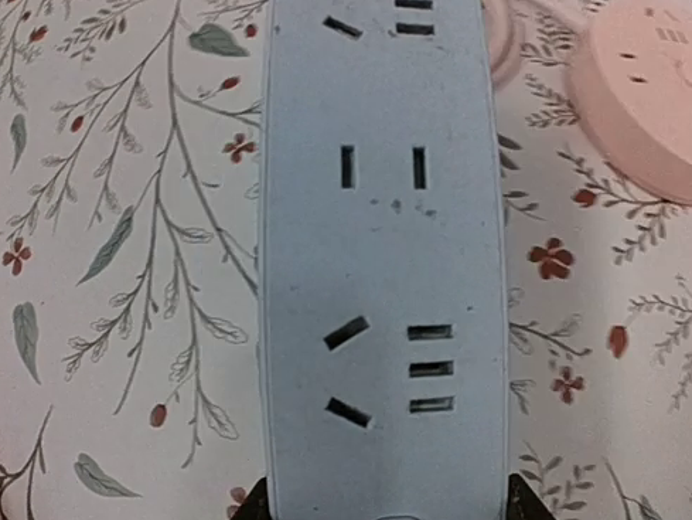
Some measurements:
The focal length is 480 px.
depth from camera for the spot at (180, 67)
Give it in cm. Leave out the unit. 19.3
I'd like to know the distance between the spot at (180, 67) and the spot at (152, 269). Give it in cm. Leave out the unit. 9.2
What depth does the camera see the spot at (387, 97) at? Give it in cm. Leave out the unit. 8.4
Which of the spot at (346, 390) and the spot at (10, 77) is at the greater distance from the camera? spot at (10, 77)
